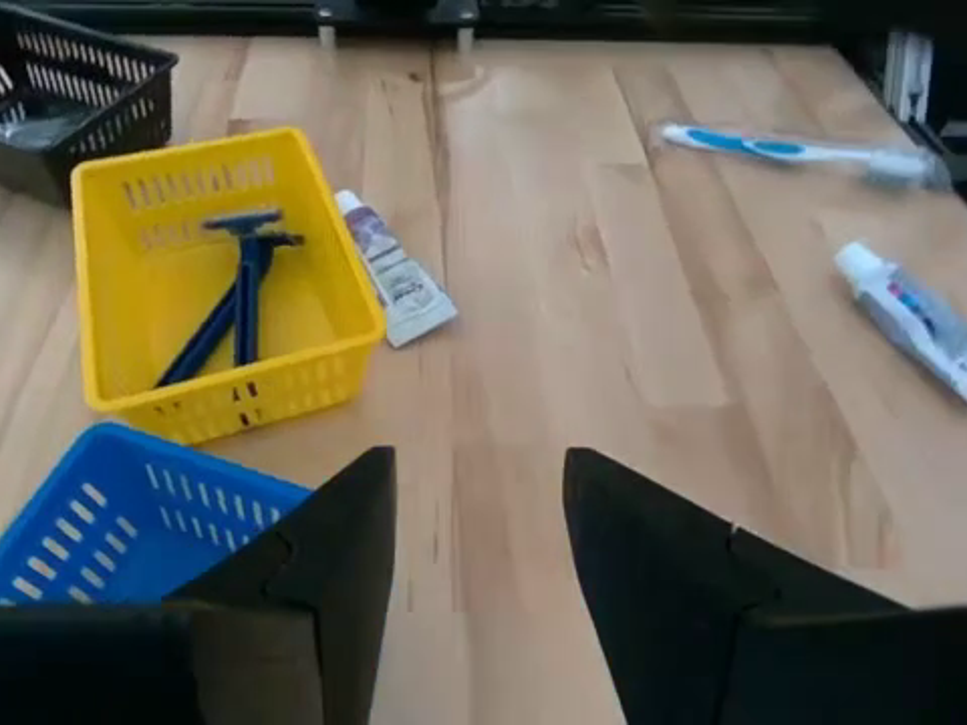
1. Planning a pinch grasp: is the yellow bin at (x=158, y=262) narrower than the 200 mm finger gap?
yes
